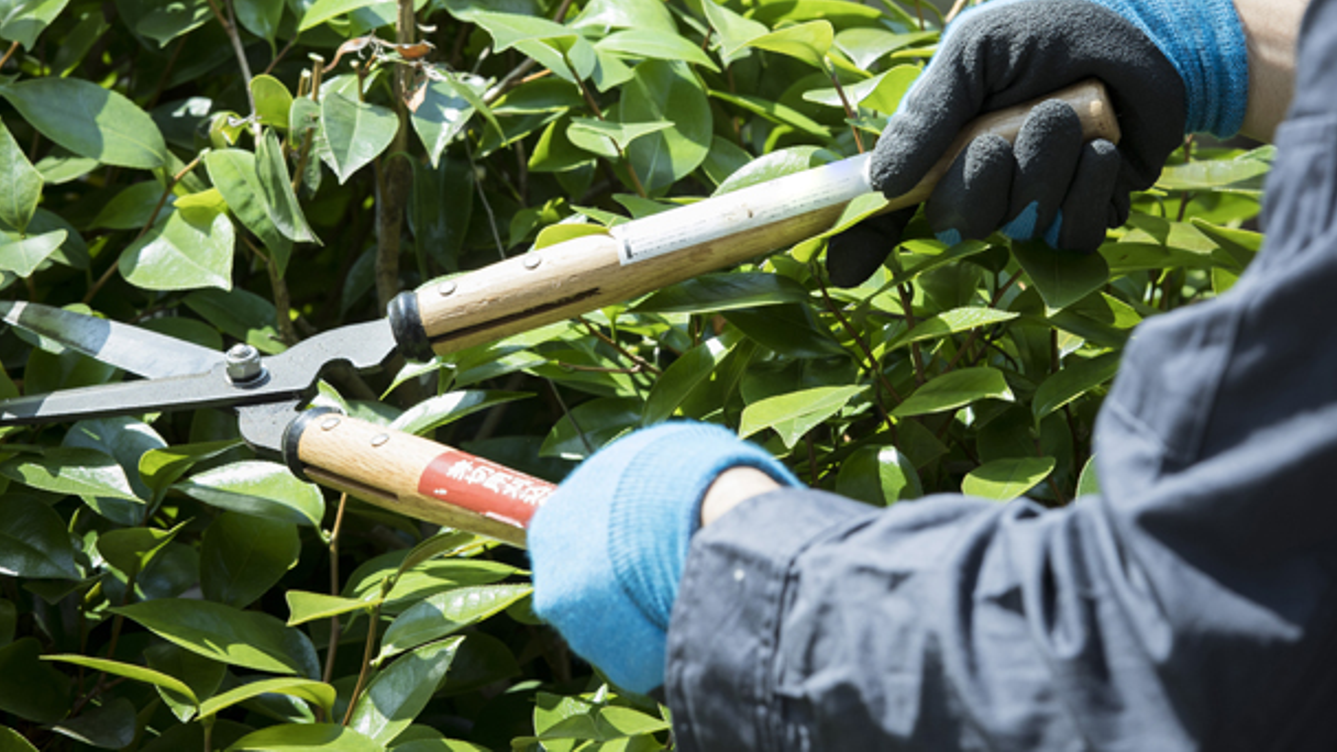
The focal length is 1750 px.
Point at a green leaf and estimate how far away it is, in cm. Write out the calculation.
Position in the image: (227, 636)
Endpoints: (117, 607), (317, 660)
Size in pixels = √((317 − 117)² + (660 − 607)²) = 207 px
Physical size ≈ 8.2 cm
Distance from the camera = focal length × physical size ÷ size in pixels = 1750 × 8.2 ÷ 207 = 69.3 cm
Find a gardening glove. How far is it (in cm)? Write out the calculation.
Position in the image: (1052, 157)
Endpoints: (827, 253), (1232, 3)
Size in pixels = √((1232 − 827)² + (253 − 3)²) = 476 px
Physical size ≈ 20.6 cm
Distance from the camera = focal length × physical size ÷ size in pixels = 1750 × 20.6 ÷ 476 = 75.7 cm
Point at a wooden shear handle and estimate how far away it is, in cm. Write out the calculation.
Position in the image: (680, 245)
Endpoints: (396, 330), (1109, 106)
Size in pixels = √((1109 − 396)² + (330 − 106)²) = 747 px
Physical size ≈ 30.3 cm
Distance from the camera = focal length × physical size ÷ size in pixels = 1750 × 30.3 ÷ 747 = 71.0 cm
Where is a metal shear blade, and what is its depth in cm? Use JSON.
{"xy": [157, 390], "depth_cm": 72.9}
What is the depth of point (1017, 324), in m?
0.756
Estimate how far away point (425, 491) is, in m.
0.654
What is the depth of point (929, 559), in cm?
53.0
